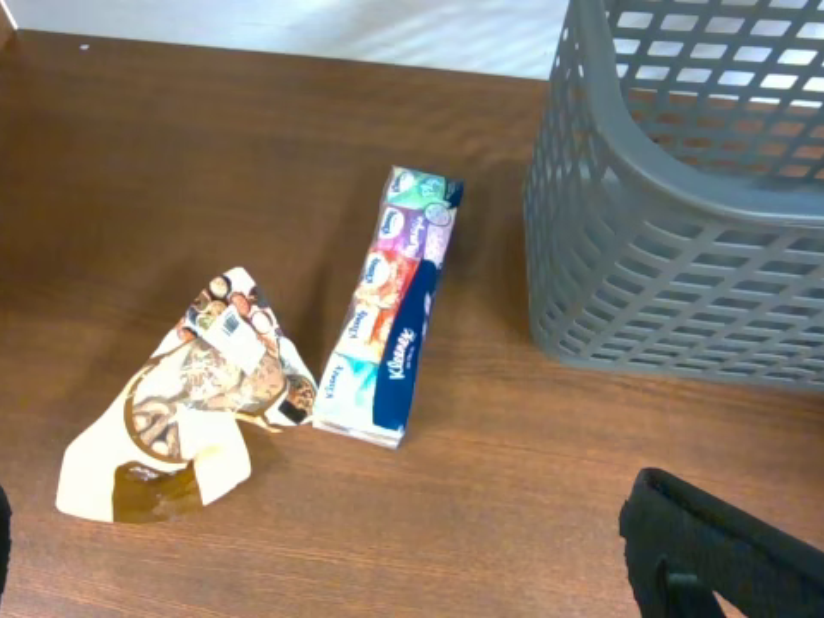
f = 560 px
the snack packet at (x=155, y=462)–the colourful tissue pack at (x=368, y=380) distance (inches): 6.9
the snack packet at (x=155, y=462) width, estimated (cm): 11.7
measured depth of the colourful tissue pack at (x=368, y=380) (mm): 440
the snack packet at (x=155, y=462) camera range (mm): 424
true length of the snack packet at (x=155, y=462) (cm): 19.3
